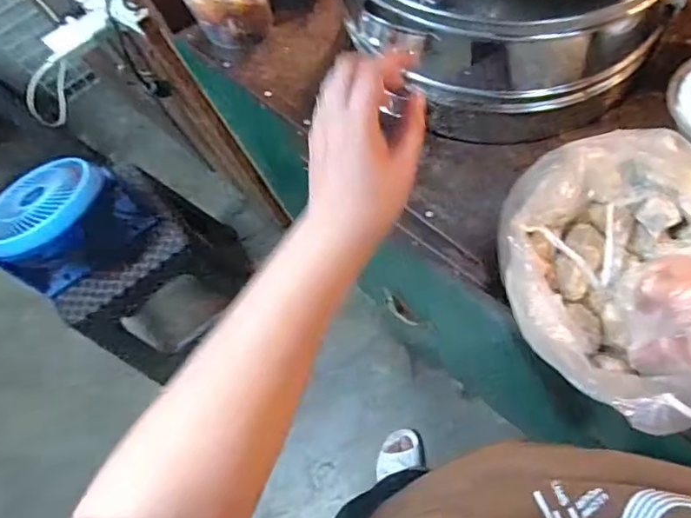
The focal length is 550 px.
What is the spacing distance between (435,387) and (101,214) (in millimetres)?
869

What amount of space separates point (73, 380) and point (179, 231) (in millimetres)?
749

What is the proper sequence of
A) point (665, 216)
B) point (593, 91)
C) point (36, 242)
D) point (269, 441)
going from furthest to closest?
1. point (36, 242)
2. point (593, 91)
3. point (665, 216)
4. point (269, 441)

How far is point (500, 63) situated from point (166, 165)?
5.020 ft

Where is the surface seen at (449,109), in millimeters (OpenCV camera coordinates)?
(120, -171, 600)

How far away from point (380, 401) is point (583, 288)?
1061mm

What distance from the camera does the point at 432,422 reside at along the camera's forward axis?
145.4cm

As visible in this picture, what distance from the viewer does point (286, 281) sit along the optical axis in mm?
385

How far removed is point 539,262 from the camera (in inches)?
19.30

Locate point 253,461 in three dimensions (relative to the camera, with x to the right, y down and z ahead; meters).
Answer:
(-0.051, 0.120, 0.369)

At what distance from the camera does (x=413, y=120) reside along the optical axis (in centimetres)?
38.1

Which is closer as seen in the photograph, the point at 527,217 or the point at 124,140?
the point at 527,217

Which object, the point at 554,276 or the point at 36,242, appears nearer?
the point at 554,276

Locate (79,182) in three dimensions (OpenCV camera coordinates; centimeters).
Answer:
(-46.7, -14.8, 110.3)

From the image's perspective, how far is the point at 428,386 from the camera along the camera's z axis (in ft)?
4.830

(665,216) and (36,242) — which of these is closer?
(665,216)

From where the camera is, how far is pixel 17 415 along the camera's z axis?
5.644 ft

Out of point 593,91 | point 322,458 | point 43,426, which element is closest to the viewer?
point 593,91

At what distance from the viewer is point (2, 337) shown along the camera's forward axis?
1770 millimetres

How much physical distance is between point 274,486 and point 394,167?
120.8 cm

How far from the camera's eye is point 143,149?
196.8 cm

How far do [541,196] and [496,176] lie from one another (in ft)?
0.427

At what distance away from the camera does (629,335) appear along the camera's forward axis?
438 mm
